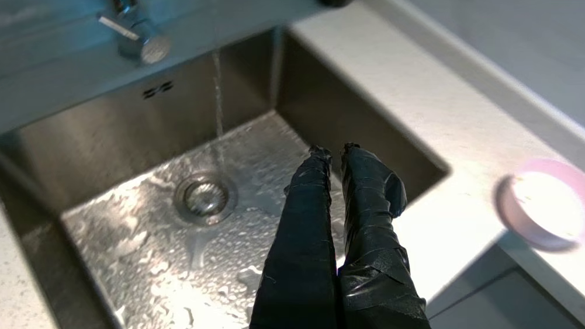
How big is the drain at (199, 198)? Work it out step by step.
Real span: about 11.0 cm
Edges: (175, 198), (236, 198)
Span in the image = 236 - 175 = 61 px
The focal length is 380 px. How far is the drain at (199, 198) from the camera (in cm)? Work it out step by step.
Distance = focal length * real span / span in the image = 380 * 11.0 / 61 = 68.5 cm
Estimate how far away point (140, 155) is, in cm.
67.0
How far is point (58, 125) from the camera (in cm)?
52.9
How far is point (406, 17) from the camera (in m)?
0.655
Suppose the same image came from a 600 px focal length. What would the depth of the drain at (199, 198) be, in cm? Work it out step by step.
Distance = focal length * real span / span in the image = 600 * 11.0 / 61 = 108.2 cm
